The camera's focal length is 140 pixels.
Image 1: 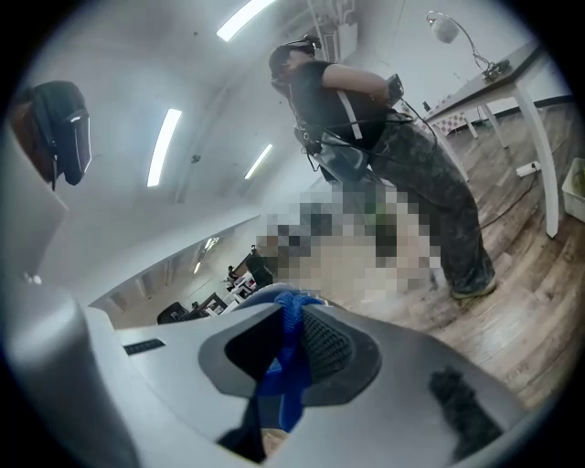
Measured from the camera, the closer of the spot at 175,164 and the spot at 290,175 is the spot at 175,164.
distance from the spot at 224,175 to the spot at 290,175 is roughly 2.3m
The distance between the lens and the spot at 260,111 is 2.7m.
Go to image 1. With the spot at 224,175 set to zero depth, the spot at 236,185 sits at 0.8m.
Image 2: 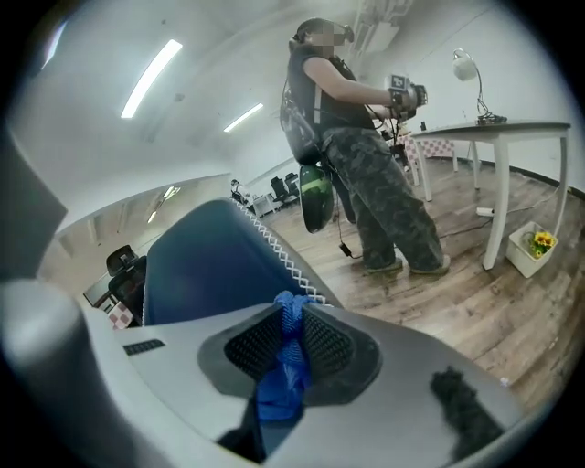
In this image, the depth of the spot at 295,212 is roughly 3.7m.
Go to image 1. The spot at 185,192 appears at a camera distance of 3.0m.
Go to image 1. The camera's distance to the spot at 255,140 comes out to 3.5m.
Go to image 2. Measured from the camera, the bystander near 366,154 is 0.5m away.
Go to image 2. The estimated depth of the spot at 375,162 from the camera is 0.5m.
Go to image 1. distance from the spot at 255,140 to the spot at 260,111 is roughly 0.9m
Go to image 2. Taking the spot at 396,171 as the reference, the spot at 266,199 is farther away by 4.5m.
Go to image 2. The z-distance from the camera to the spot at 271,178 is 5.0m.
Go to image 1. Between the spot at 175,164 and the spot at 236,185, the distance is 2.4m.
